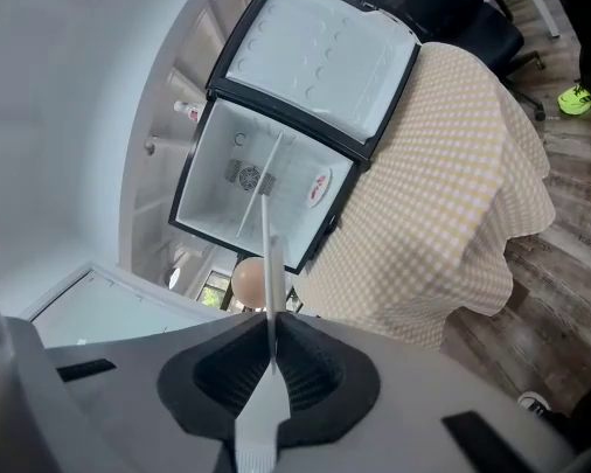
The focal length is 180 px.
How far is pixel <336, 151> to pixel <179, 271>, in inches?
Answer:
165.9 inches
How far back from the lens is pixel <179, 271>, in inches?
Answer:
137.0 inches
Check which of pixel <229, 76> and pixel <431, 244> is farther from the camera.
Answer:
pixel <229, 76>
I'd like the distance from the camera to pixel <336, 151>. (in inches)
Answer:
18.4 inches
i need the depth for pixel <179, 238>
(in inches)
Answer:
145.3 inches
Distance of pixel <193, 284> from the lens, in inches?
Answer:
137.4 inches
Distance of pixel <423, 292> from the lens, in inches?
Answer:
9.6 inches
